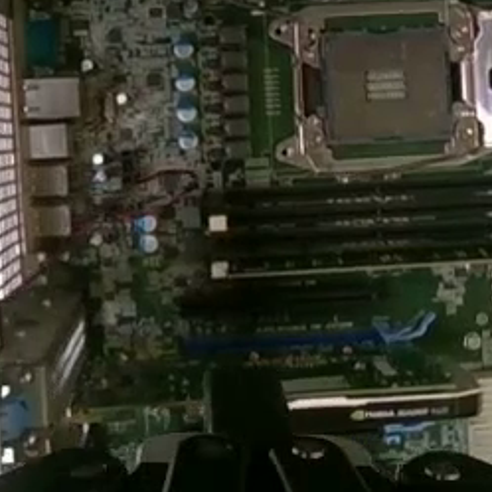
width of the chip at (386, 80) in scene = 5.8 cm
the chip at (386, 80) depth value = 35.6 cm
